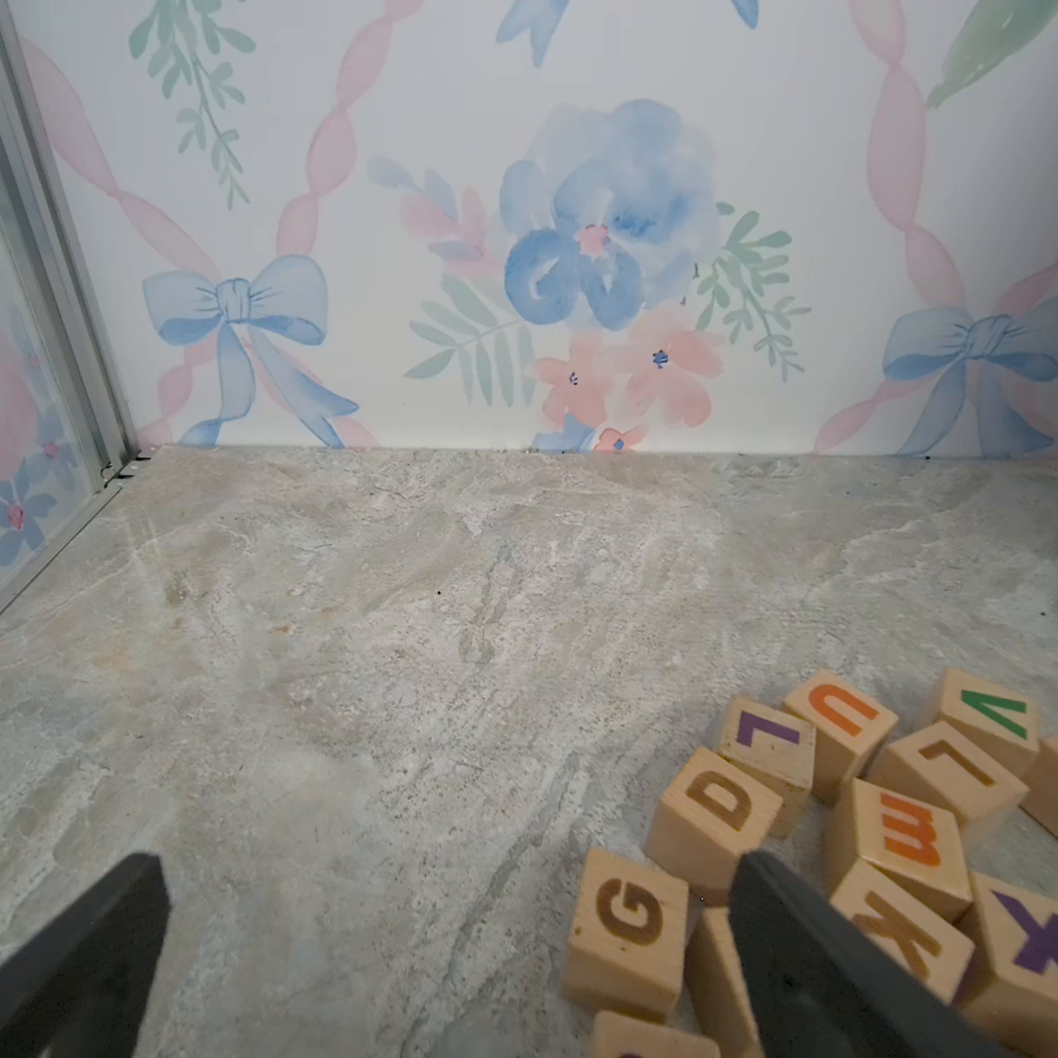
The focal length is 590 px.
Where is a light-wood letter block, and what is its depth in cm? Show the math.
Location: (631, 905)
Edges: (572, 922), (683, 946)
Size in the image = sqrt((683 - 572)**2 + (946 - 922)**2) = 114 px
Physical size ~ 3.0 cm
Depth = focal length * physical size / size in the image = 590 * 3.0 / 114 = 15.5 cm
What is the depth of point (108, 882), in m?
0.084
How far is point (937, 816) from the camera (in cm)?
19.0
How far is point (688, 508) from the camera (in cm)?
39.8
